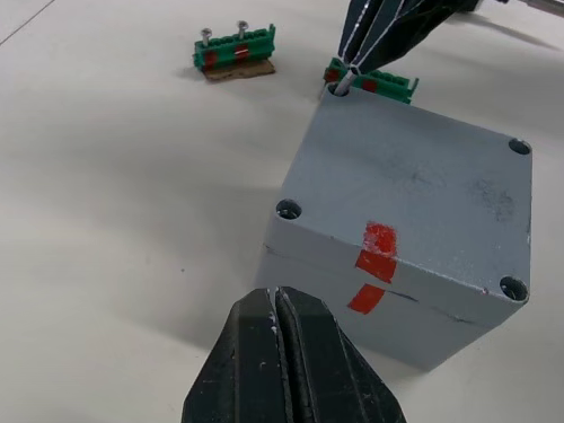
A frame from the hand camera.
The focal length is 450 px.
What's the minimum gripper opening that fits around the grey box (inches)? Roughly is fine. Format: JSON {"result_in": 3}
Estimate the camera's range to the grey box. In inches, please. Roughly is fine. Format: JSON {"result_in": 6}
